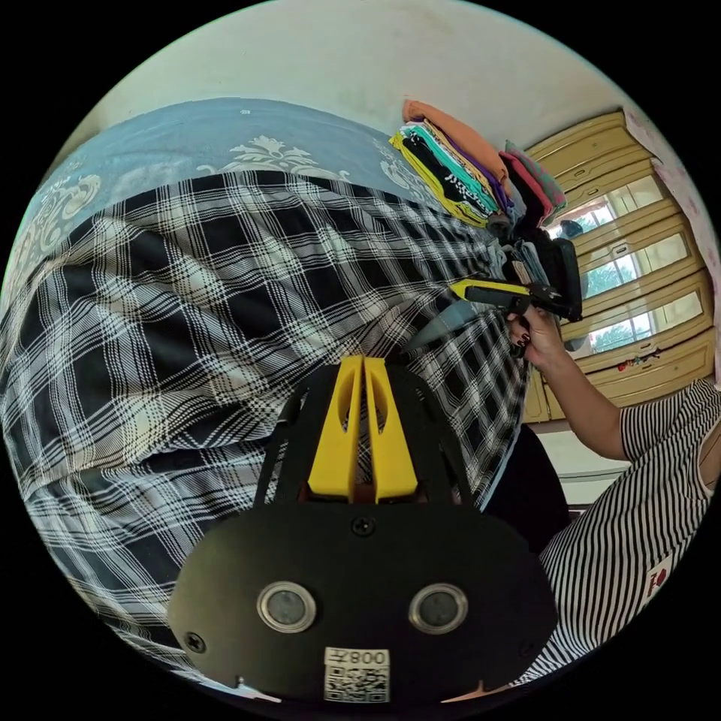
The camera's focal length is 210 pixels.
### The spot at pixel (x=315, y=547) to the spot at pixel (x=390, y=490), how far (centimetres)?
3.0 cm

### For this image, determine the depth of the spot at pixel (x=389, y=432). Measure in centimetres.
8.0 cm

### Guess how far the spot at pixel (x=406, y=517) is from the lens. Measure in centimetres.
4.8 cm

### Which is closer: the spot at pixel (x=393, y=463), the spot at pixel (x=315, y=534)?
the spot at pixel (x=315, y=534)

